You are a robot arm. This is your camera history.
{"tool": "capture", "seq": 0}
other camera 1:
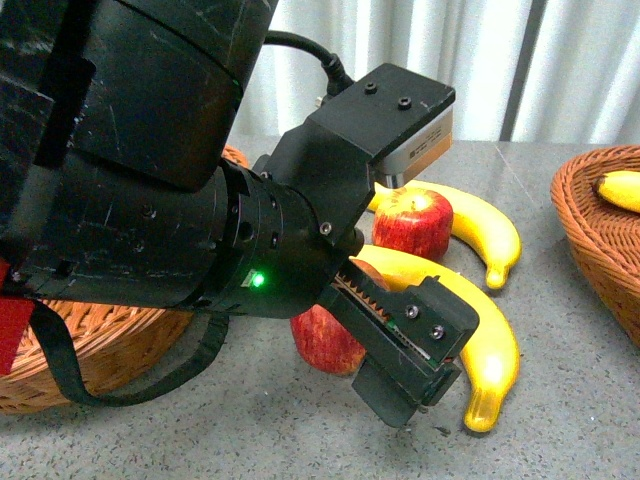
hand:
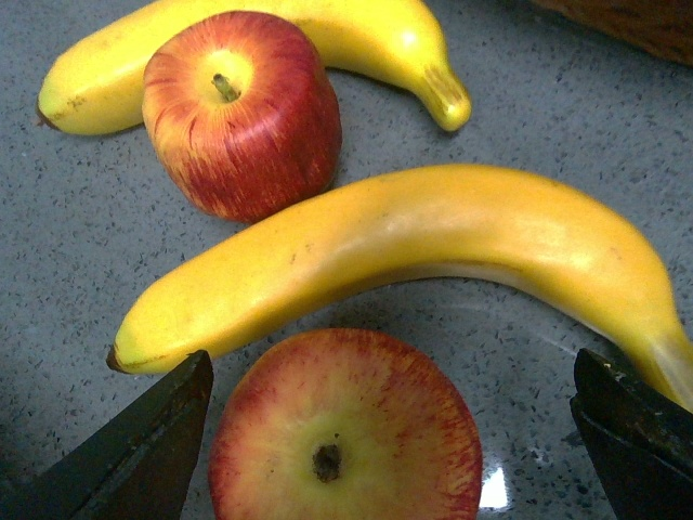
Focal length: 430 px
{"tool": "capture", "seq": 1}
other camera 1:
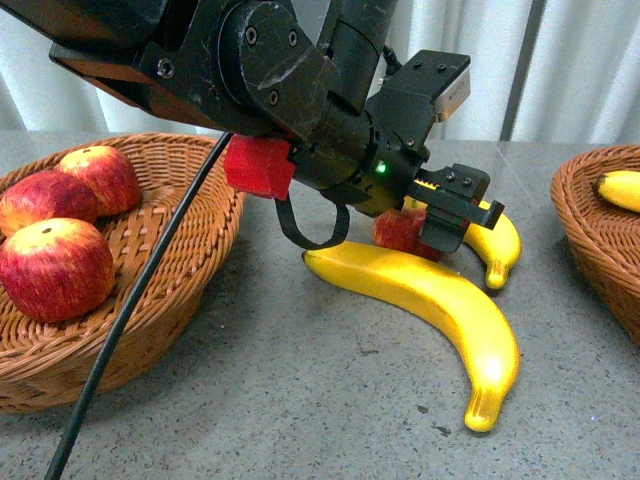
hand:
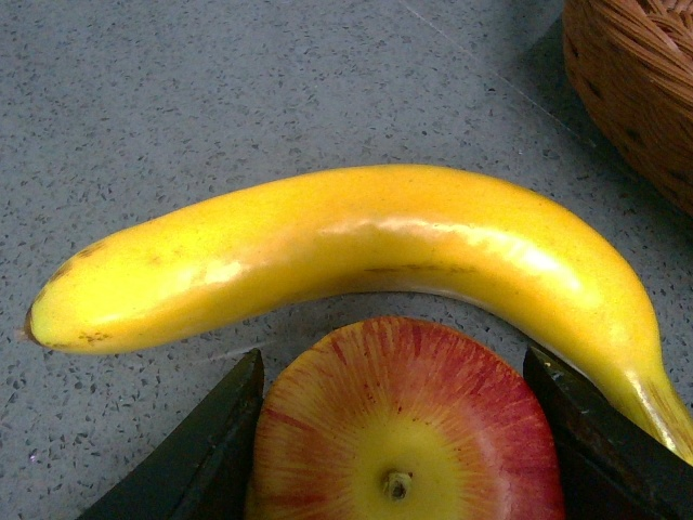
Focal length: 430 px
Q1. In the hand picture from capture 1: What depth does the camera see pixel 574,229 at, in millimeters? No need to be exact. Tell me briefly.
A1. Depth: 125 millimeters.

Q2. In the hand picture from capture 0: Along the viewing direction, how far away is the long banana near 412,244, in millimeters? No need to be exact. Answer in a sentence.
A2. It's roughly 138 millimeters from the lens.

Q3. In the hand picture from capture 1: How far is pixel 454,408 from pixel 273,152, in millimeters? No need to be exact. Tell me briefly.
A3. 134 millimeters or so.

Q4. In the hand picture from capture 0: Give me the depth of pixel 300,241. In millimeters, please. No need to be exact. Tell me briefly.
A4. Looks like 140 millimeters.

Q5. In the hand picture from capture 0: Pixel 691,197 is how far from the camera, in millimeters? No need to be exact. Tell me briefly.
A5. Looks like 166 millimeters.

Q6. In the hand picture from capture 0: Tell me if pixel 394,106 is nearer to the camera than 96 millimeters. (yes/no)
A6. No.

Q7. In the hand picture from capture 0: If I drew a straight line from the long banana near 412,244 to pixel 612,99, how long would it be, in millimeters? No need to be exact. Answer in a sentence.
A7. It comes to 127 millimeters.

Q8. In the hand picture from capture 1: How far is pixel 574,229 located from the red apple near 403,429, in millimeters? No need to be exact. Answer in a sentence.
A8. The distance is about 85 millimeters.

